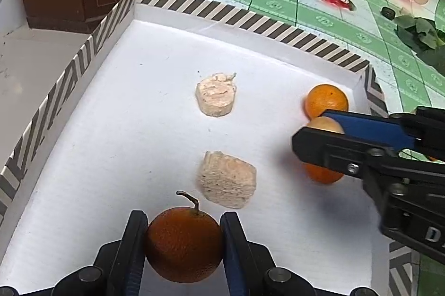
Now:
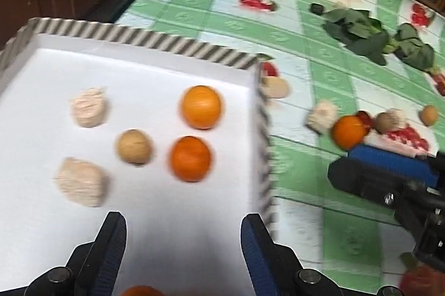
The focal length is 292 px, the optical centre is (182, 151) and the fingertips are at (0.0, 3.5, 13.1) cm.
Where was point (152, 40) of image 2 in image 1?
[272, 28]
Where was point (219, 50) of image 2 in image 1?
[333, 49]
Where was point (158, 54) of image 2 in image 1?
[274, 44]
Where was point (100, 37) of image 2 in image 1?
[213, 17]
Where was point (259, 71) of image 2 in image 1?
[368, 74]
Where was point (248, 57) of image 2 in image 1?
[359, 60]
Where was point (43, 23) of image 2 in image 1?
out of view
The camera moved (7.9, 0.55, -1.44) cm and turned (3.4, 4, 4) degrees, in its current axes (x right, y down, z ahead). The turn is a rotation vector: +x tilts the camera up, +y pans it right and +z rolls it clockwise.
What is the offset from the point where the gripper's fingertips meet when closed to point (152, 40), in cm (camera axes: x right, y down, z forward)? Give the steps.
Match in image 1: (272, 28)
Lens distortion: too large to triangulate
Depth by eye ≈ 24.8 cm
Right of the camera ≈ -2.7 cm
Down from the camera ≈ -10.0 cm
From the fingertips = (right, down, depth) − fingertips = (-2.7, -10.0, 24.8) − (0.0, 3.5, 13.1) = (-2.7, -13.5, 11.7) cm
Between the fingers? no
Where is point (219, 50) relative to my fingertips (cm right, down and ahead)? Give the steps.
Match in image 1: (333, 49)
Lens distortion: too large to triangulate
Depth by eye ≈ 24.8 cm
Right of the camera ≈ 3.3 cm
Down from the camera ≈ -9.0 cm
From the fingertips = (right, down, depth) − fingertips = (3.3, -9.0, 24.8) − (0.0, 3.5, 13.1) = (3.3, -12.5, 11.7) cm
Between the fingers? no
